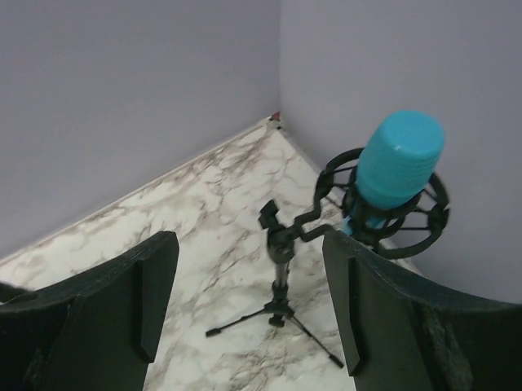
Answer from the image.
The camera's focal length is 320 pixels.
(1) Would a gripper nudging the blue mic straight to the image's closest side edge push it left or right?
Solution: right
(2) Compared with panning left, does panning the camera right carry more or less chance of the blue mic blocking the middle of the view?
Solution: more
